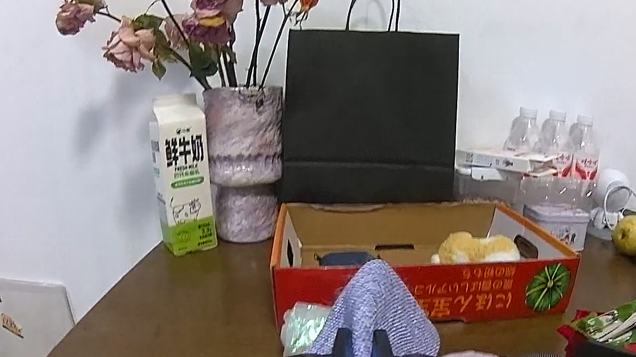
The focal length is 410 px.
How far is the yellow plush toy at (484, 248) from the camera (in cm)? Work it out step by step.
Real span ≈ 9.7 cm
Edge pixels: (439, 248), (517, 248)
Apparent span = 517 − 439 = 78 px
Depth = focal length × real span ÷ apparent span = 410 × 9.7 ÷ 78 = 51.0 cm
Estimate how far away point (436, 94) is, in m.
0.553
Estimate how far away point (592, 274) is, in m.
0.529
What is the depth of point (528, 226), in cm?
51.6
